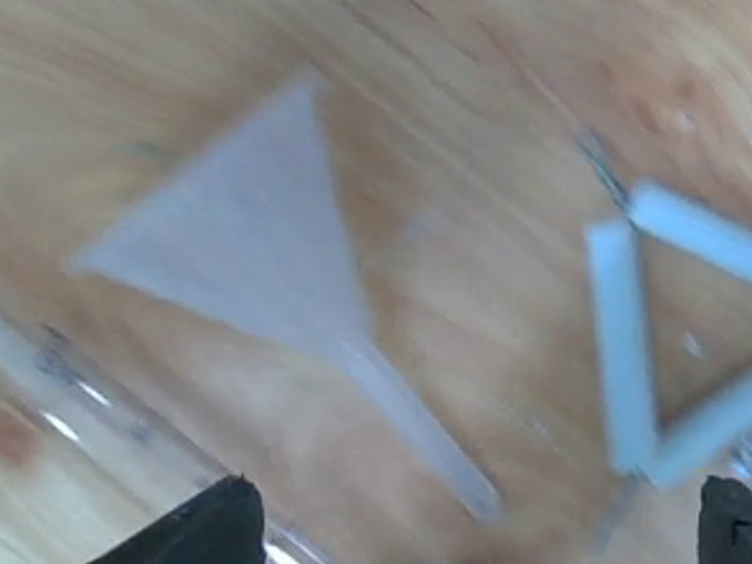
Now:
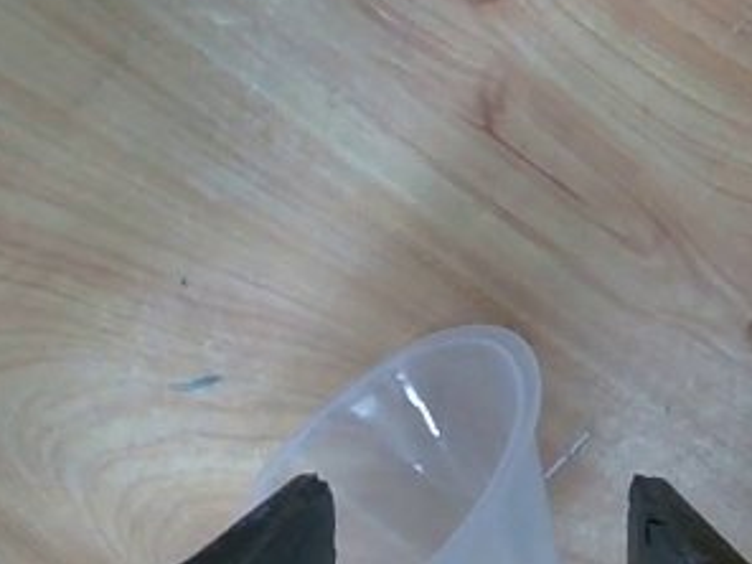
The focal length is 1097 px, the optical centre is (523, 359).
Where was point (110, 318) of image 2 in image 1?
[79, 96]
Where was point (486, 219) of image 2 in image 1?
[362, 33]
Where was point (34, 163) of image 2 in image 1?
out of view
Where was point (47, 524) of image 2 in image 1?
[22, 254]
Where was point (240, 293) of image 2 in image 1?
[175, 81]
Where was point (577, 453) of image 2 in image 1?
[426, 223]
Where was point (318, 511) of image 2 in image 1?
on the gripper
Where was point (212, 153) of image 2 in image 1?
out of view
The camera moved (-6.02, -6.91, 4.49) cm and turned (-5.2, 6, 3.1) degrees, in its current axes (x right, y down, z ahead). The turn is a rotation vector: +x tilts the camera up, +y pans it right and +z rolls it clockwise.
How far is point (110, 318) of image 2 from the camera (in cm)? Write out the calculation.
Same point in image 1: (79, 96)
Lens distortion: small
With the camera's turn undone = (79, 96) rotated by (5.2, -6, -3.1) degrees = (-93, 1)
Disparity in y = 1 - 318 = -317 px
Pixels from centre = 1 - 359 = -358 px
Depth = (focal length * move down - pixels from centre * move ahead) / disparity = (1097 * (-6.91) - (-358) * 4.49) / (-317) = (-7580.27 - (-1607.42)) / (-317) = -5972.85 / (-317) = 18.8 cm
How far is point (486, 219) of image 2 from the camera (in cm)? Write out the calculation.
Same point in image 1: (362, 33)
Lens distortion: small
With the camera's turn undone = (362, 33) rotated by (5.2, -6, -3.1) degrees = (214, -74)
Disparity in y = -74 - 219 = -293 px
Pixels from centre = -74 - 359 = -433 px
Depth = (focal length * move down - pixels from centre * move ahead) / disparity = (1097 * (-6.91) - (-433) * 4.49) / (-293) = (-7580.27 - (-1944.17)) / (-293) = -5636.1 / (-293) = 19.2 cm
